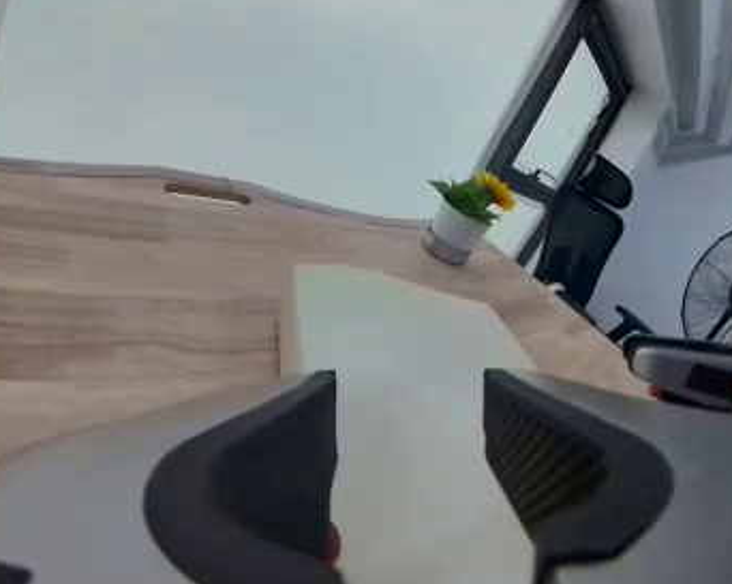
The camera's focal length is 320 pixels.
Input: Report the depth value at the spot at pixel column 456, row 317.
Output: Around 33.0 cm.
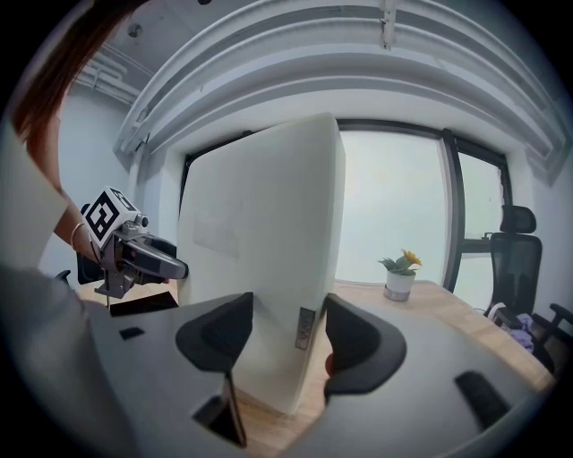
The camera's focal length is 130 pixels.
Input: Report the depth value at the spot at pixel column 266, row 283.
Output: Around 9.9 cm.
